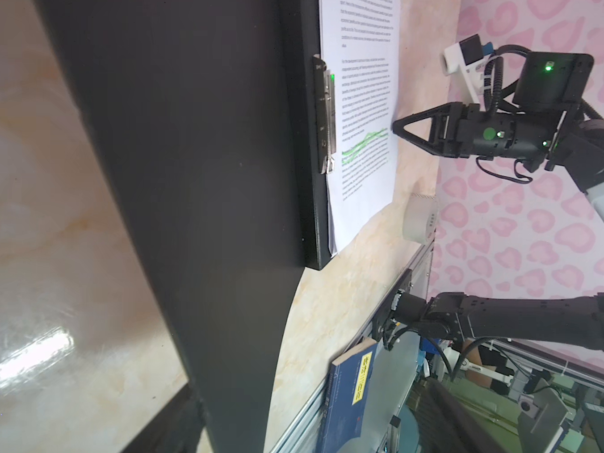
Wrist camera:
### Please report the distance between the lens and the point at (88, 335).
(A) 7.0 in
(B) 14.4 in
(A)

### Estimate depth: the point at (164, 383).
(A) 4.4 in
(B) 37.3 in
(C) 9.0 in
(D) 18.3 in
(C)

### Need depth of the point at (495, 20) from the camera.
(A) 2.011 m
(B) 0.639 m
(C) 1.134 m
(B)

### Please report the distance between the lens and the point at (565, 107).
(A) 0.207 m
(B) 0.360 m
(B)

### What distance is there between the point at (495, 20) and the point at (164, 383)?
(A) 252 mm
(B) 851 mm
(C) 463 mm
(B)

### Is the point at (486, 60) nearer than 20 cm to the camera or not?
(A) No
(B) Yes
(A)

